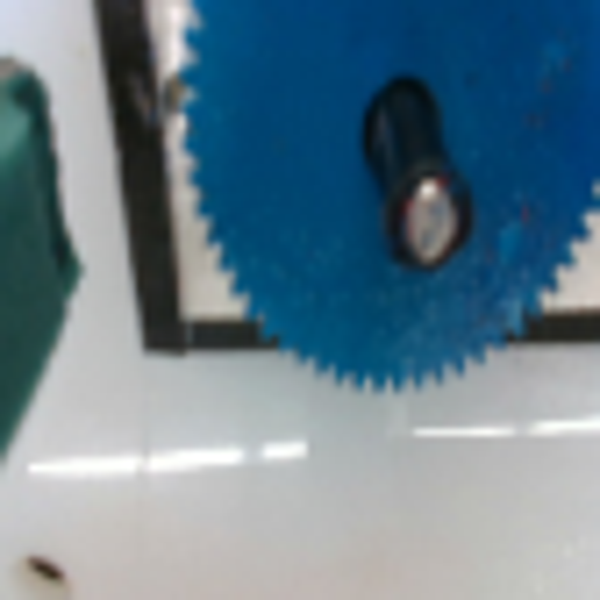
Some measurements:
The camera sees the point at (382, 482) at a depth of 12.0 inches.
